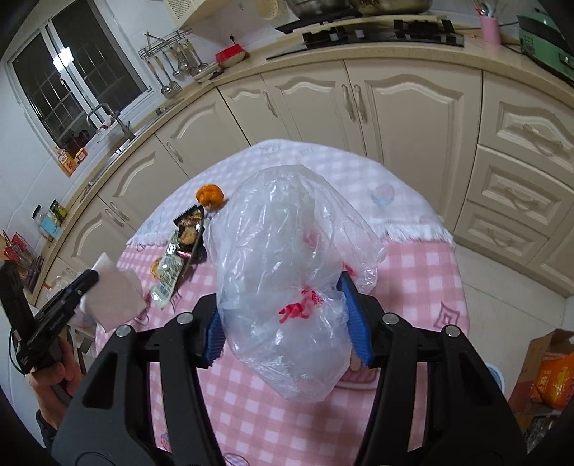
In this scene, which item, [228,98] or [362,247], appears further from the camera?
[228,98]

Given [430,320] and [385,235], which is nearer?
[430,320]

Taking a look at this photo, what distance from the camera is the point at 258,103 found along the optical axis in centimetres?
95.0

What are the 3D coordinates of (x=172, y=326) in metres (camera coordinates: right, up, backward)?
(-0.045, -0.040, -0.070)

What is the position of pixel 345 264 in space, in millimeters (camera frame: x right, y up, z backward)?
(30, -23, -113)

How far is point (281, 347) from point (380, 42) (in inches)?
28.08

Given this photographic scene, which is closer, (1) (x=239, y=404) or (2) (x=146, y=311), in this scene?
(1) (x=239, y=404)

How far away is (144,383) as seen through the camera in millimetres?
50

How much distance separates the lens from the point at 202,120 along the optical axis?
106.3cm

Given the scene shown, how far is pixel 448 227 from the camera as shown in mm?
744

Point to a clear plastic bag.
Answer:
(287, 258)

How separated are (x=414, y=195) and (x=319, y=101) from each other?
65.4cm

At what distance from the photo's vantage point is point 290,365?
8.4cm

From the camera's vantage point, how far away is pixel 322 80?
636 mm

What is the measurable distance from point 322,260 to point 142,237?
411 mm

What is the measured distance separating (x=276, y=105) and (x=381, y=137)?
0.486 m

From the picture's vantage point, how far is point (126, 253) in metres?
0.376

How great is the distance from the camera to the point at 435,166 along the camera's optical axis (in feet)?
1.950
